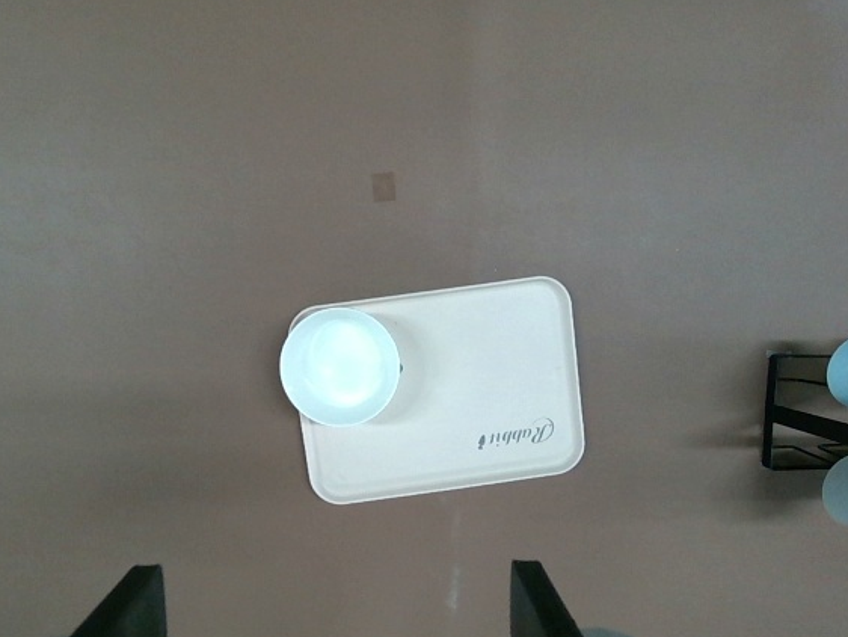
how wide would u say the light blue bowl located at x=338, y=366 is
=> 120 millimetres
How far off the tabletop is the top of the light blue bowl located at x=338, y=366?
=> 39 millimetres
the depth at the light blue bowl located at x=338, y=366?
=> 618 millimetres
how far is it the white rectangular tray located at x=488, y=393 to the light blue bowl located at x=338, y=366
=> 167 millimetres
